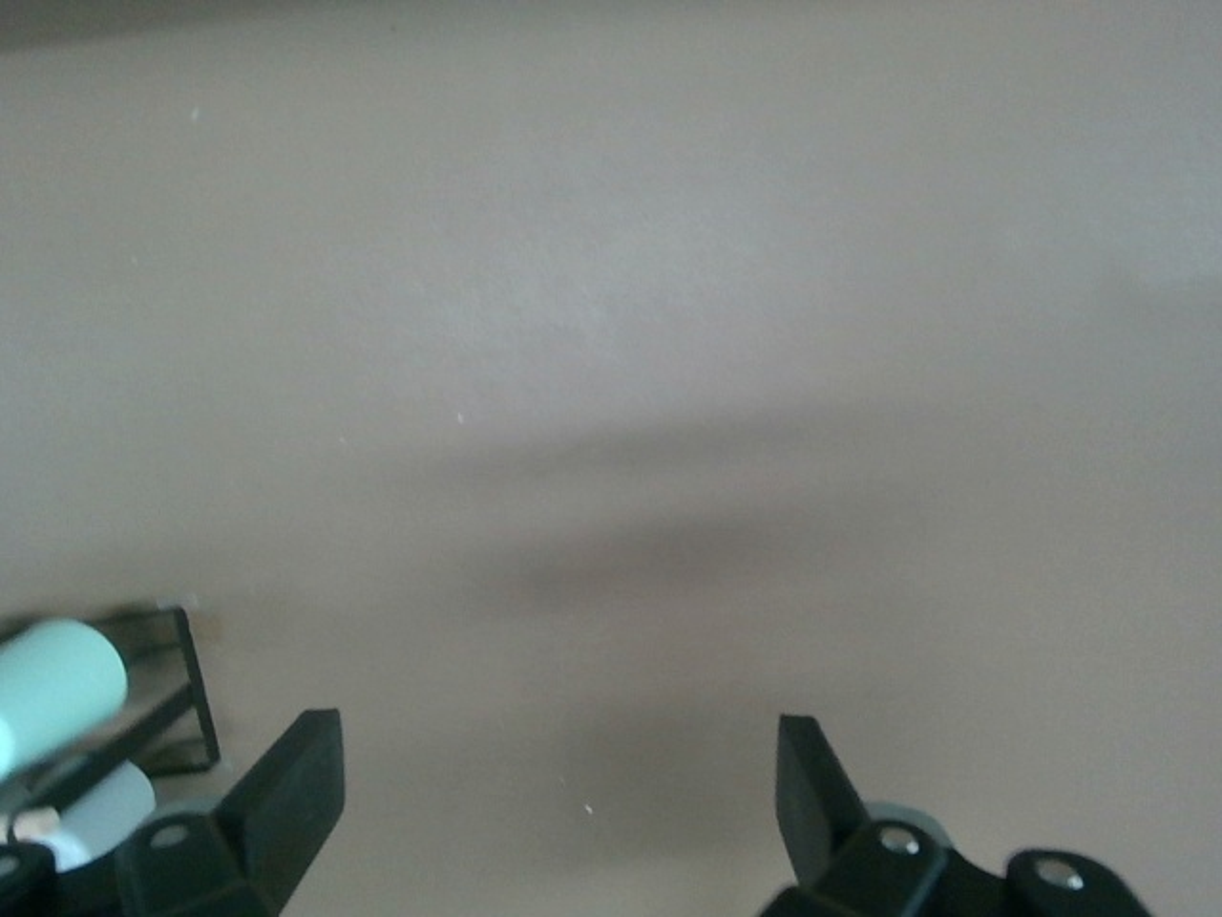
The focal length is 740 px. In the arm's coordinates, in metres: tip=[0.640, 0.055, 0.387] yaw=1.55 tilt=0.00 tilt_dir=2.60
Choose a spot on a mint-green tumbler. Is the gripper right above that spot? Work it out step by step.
Mint-green tumbler: at (58, 688)
Spot straight below the gripper: (595, 483)
Error right in the picture ≈ -0.326 m
Error up in the picture ≈ -0.106 m
Picture right, in the arm's axes = (cos(yaw), sin(yaw)) = (cos(1.55), sin(1.55)) = (0.021, 1.000)
Picture up, in the arm's axes = (-sin(yaw), cos(yaw)) = (-1.000, 0.021)
Move = error right * picture right + error up * picture up = -0.326 * (0.021, 1.000) + (-0.106) * (-1.000, 0.021) = (0.099, -0.328) m
Goal = tip + move = (0.640, 0.055) + (0.099, -0.328) = (0.739, -0.273) m
Distance to move = sqrt(0.099^2 + (-0.328)^2) = 0.343 m
Lined up (within 0.02 m)? 0.343 >= 0.02, so no
